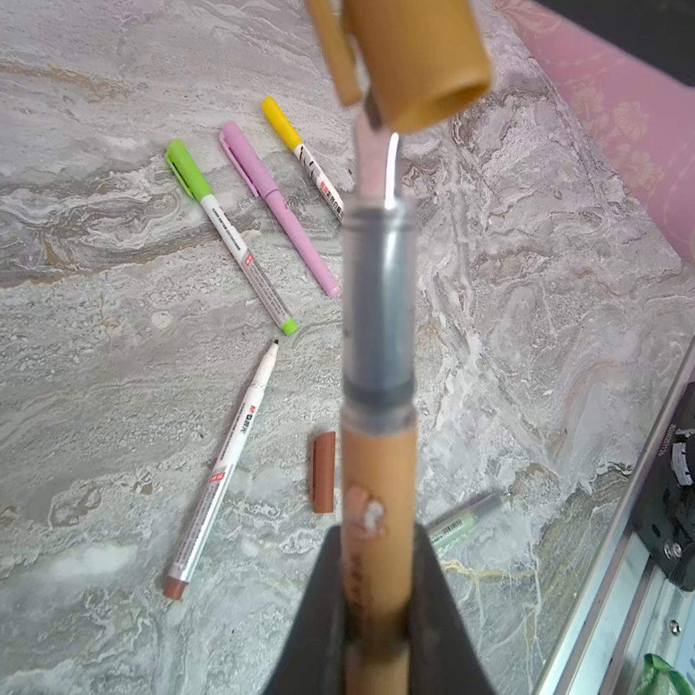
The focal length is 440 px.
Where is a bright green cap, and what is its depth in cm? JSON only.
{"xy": [181, 163], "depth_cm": 28.8}
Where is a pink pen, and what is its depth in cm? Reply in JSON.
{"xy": [242, 155], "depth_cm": 31.1}
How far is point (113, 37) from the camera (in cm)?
31.0
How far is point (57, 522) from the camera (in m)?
0.204
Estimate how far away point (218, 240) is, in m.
0.291
